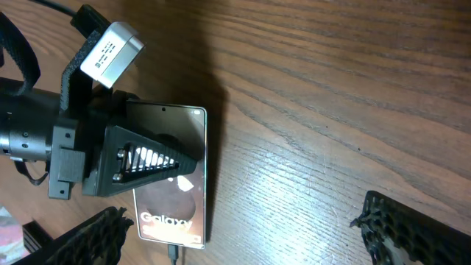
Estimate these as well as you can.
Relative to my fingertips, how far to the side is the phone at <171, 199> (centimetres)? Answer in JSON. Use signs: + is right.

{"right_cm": -6.4}

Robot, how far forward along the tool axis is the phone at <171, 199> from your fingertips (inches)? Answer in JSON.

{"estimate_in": 4.7}

